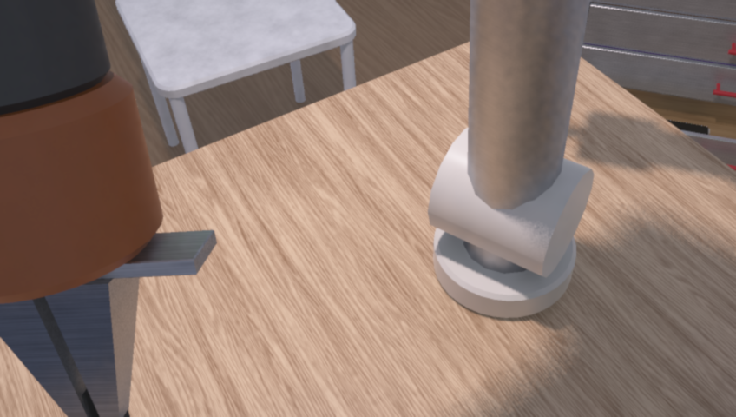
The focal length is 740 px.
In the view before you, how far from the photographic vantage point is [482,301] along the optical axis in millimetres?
681

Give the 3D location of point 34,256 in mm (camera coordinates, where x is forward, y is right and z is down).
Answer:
(218, -99, 14)

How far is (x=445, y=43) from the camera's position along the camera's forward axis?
7.509 feet

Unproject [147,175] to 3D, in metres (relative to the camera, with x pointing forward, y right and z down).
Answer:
(0.250, -0.075, -0.011)

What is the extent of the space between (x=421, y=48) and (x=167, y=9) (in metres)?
0.88

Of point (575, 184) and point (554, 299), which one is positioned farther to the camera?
point (554, 299)

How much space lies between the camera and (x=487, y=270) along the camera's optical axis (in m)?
0.69

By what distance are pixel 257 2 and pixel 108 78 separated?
1.47m

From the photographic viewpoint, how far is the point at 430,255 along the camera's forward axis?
29.57 inches

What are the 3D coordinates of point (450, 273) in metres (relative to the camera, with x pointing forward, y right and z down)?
(0.693, 0.078, 0.061)

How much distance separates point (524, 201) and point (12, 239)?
0.46 meters

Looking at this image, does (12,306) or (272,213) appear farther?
(272,213)

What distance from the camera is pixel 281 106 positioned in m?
2.12

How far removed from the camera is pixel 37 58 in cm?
20.9

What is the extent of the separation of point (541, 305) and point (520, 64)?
10.70 inches

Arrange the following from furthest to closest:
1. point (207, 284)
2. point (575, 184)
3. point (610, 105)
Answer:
point (610, 105)
point (207, 284)
point (575, 184)

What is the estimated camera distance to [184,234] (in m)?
0.26

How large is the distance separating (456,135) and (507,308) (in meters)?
0.27

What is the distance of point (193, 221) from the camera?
799 mm

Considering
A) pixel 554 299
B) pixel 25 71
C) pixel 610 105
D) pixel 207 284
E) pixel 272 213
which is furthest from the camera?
pixel 610 105

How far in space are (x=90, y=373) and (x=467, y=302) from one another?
47.0 cm

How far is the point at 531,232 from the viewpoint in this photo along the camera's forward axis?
61.3 centimetres
